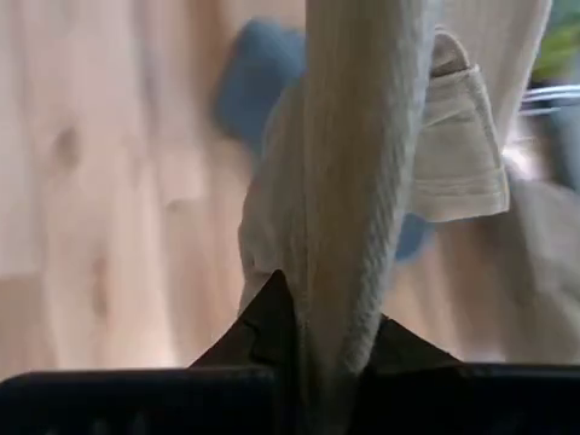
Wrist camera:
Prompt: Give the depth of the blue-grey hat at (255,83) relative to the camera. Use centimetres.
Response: In camera coordinates, the blue-grey hat at (255,83) has a depth of 30.9 cm.

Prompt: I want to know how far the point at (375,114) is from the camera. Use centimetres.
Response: The z-distance from the camera to the point at (375,114) is 6.1 cm.

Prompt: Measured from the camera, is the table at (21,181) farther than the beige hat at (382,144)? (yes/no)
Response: Yes

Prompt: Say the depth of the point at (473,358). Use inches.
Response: The distance from the camera to the point at (473,358) is 14.6 in.

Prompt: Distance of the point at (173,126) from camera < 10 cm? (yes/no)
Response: No

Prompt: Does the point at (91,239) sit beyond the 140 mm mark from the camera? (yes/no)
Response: Yes

